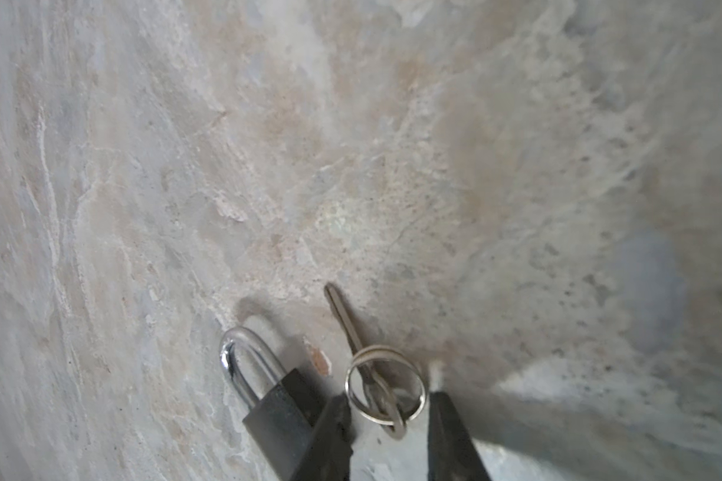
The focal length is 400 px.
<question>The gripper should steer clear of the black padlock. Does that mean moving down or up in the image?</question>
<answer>up</answer>
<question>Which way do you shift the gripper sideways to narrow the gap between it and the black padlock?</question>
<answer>left</answer>
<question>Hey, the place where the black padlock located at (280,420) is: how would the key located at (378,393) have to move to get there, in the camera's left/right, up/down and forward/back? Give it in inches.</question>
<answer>left 1.1, down 0.5 and forward 0.5</answer>
